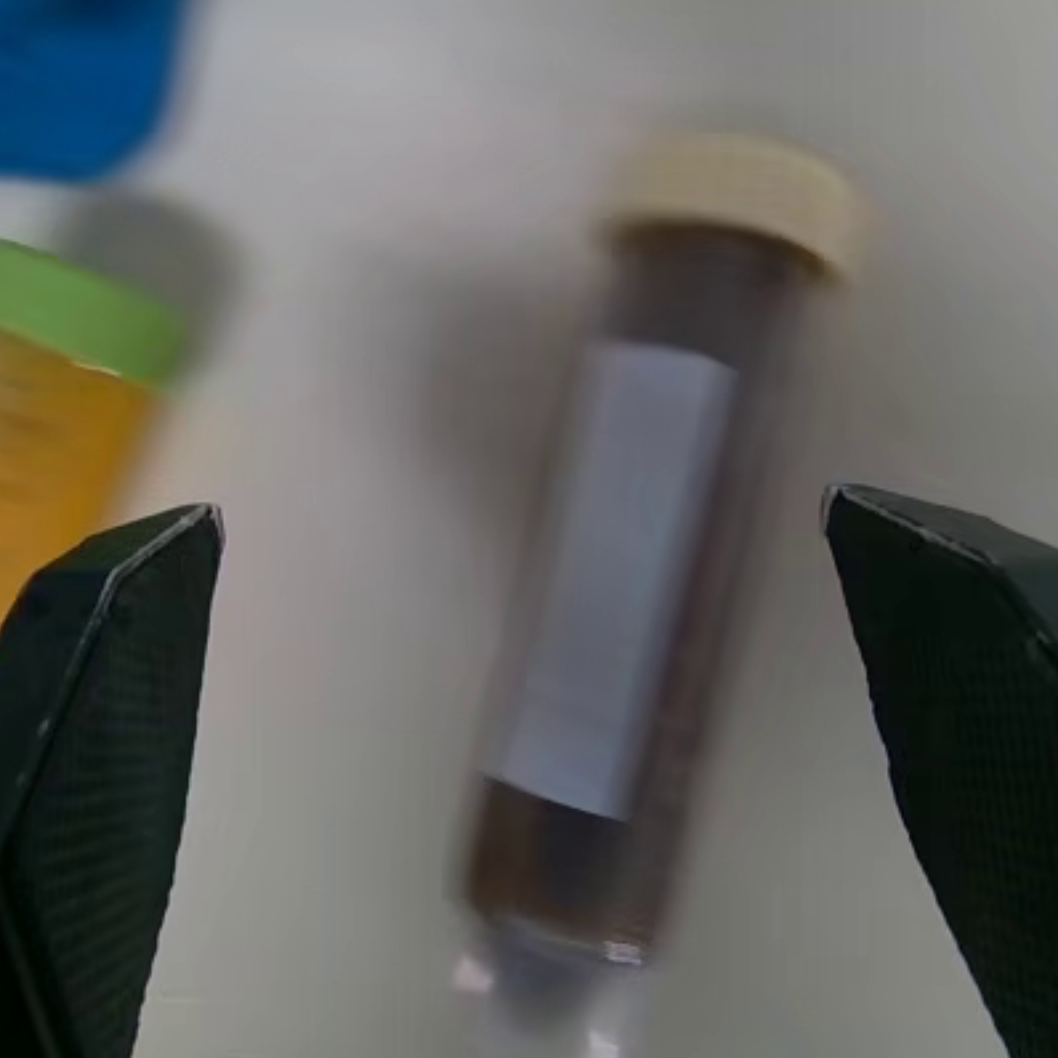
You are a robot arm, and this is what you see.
Physically, between the green cap at column 6, row 285 and the brown tube at column 735, row 224, the wider object is the brown tube.
In this photo, the way the green cap at column 6, row 285 must go, left or right, to reach the brown tube at column 735, row 224 is right.
